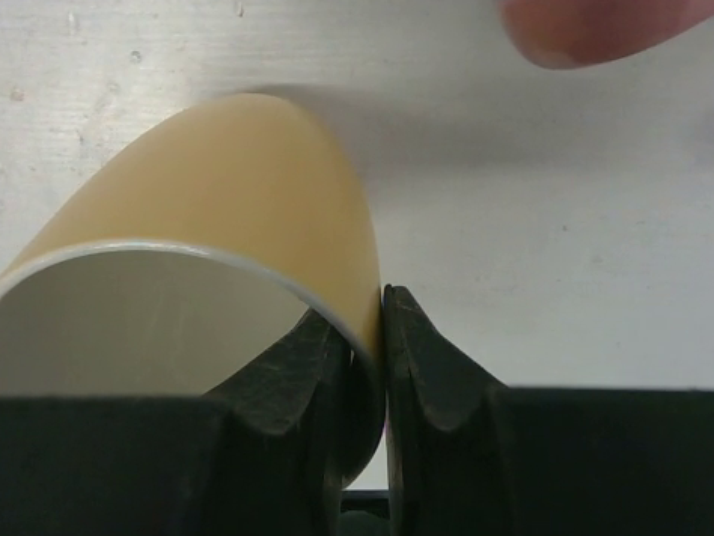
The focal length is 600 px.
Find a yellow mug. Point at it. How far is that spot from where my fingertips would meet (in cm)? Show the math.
Where the fingertips would meet: pixel (366, 294), depth ~ 14.9 cm
Yellow mug: pixel (222, 228), depth ~ 9.8 cm
Forward = object depth - fingertip depth = 9.8 - 14.9 = -5.1 cm
Right of the fingertips ~ -2.3 cm
Down from the fingertips ~ -1.7 cm
Distance = sqrt(forward**2 + right**2 + down**2) = sqrt((-5.1)**2 + (-2.3)**2 + (-1.7)**2) = 5.8 cm
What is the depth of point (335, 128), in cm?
20.6
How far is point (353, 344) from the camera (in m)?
0.109
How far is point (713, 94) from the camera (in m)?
0.205
